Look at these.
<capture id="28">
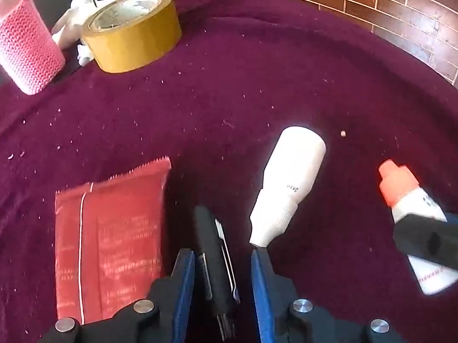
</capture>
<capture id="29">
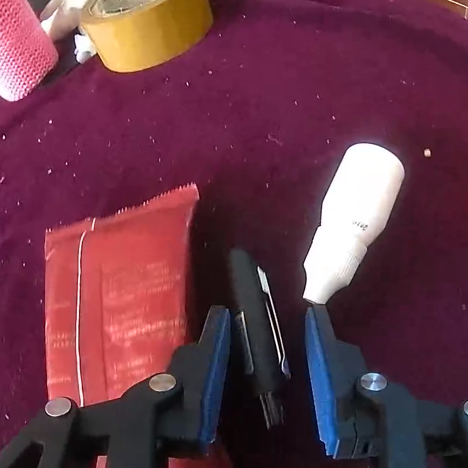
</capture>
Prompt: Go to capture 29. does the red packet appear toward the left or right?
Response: Left.

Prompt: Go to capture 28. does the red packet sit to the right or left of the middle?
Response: Left.

